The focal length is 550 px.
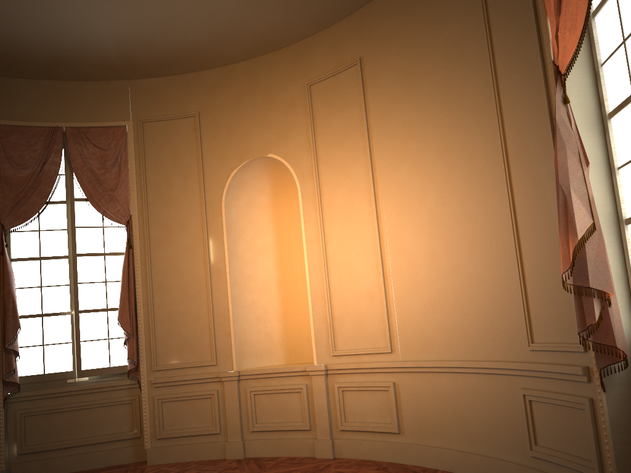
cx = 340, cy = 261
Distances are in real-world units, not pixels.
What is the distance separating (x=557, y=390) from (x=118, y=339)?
463 centimetres

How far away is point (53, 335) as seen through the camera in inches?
233

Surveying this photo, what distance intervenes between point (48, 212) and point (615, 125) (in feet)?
18.5

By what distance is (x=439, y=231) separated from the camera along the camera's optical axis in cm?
451

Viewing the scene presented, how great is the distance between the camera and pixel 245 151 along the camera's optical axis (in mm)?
5964

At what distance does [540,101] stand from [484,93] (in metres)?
0.66

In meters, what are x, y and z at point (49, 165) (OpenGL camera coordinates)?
(-3.15, 1.04, -5.91)

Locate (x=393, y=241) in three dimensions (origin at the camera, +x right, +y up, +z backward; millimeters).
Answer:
(476, 186, -4939)

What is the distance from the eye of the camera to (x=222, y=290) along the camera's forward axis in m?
5.89

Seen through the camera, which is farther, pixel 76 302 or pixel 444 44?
pixel 76 302

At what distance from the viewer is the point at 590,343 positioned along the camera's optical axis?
308 centimetres

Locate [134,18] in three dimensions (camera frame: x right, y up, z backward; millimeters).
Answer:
(-1917, 2260, -5082)

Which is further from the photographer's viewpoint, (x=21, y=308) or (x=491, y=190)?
(x=21, y=308)

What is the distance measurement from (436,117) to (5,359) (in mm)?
4774

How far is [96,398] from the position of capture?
594 centimetres

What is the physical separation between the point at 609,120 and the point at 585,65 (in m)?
0.37

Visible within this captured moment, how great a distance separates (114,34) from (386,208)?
124 inches

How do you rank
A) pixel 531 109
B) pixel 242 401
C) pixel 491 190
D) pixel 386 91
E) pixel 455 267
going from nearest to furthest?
pixel 531 109 → pixel 491 190 → pixel 455 267 → pixel 386 91 → pixel 242 401

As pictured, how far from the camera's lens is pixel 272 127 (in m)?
5.86

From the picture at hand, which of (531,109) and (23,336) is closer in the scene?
(531,109)

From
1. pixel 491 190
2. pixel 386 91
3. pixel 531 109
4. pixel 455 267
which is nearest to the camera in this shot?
pixel 531 109

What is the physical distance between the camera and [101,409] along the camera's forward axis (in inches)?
234

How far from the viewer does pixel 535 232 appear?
356cm
